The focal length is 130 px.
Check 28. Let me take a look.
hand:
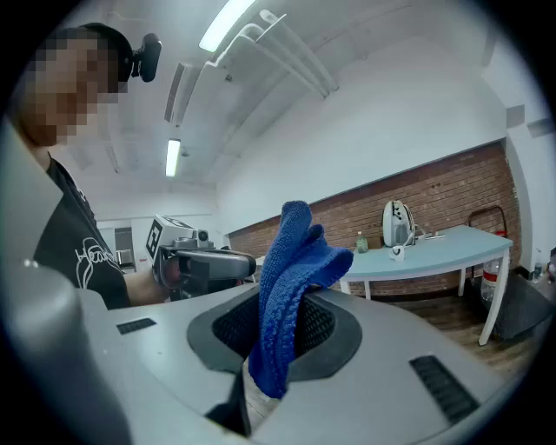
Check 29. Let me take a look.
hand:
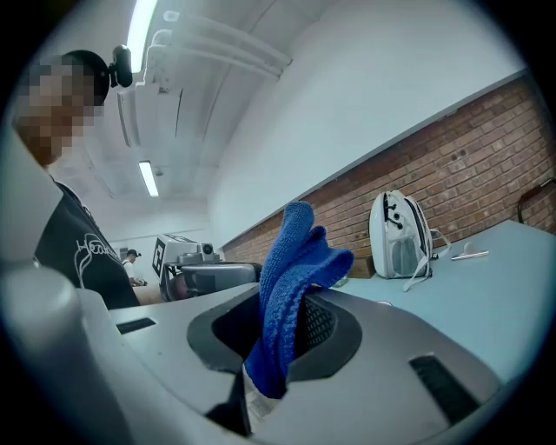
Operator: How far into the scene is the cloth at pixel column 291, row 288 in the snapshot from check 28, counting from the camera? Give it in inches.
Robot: About 3 in from the camera.
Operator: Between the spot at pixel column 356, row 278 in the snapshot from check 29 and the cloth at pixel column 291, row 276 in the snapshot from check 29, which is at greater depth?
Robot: The spot at pixel column 356, row 278 in the snapshot from check 29 is deeper.
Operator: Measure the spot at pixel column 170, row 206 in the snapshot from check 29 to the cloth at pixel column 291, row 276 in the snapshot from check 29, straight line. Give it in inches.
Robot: Just about 174 in.
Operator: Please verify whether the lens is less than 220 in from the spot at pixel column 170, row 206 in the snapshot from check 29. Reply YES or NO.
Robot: YES
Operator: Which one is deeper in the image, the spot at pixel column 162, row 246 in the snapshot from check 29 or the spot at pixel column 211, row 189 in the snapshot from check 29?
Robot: My answer is the spot at pixel column 211, row 189 in the snapshot from check 29.
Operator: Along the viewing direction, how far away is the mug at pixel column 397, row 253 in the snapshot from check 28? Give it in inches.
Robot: Looks like 27 in.
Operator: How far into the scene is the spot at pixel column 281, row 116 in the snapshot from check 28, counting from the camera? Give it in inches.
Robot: It's roughly 76 in from the lens.
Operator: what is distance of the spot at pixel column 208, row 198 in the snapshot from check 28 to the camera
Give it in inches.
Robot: Roughly 146 in.
